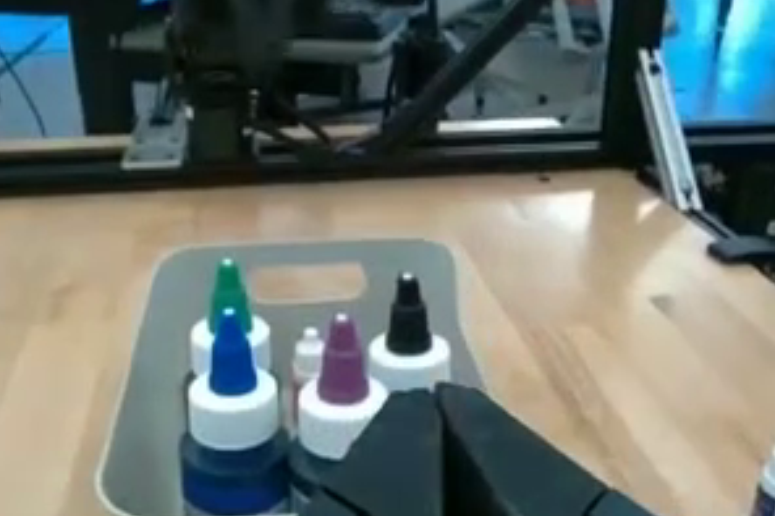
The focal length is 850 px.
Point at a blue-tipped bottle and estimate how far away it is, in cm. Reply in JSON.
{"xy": [231, 449], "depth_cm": 25.7}
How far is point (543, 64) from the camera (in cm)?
355.0
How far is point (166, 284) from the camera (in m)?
0.392
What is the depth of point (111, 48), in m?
1.065
